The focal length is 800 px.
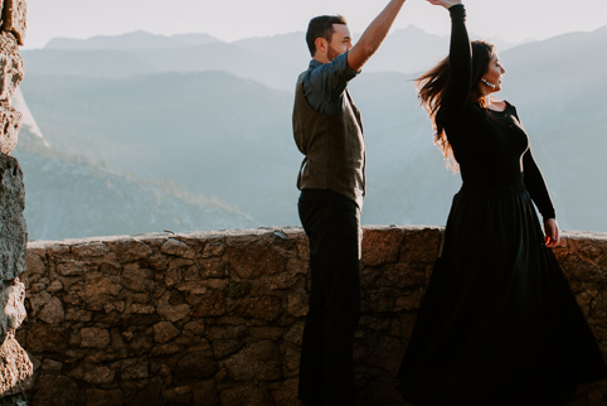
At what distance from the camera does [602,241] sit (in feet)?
11.8

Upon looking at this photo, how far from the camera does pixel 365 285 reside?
3.87 m

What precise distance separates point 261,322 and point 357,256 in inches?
27.9

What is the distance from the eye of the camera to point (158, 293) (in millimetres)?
3719

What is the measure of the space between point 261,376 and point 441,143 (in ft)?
4.50

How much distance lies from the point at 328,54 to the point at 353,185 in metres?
0.57

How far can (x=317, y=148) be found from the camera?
3293mm

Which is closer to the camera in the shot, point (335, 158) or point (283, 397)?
point (335, 158)

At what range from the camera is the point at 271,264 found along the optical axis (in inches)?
148

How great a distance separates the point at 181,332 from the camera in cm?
376

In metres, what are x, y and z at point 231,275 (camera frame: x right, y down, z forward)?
(-0.32, 0.33, 3.76)

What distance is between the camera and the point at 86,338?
12.1 ft

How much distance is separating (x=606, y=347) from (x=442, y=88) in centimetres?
143

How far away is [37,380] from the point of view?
3656 mm

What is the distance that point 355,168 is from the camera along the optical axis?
3.31 meters

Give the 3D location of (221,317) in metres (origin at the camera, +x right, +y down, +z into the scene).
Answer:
(-0.37, 0.52, 3.78)

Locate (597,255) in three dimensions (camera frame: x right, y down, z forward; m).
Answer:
(1.36, 0.25, 3.59)

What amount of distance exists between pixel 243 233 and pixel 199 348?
0.55m

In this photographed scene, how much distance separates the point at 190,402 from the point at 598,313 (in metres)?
1.92
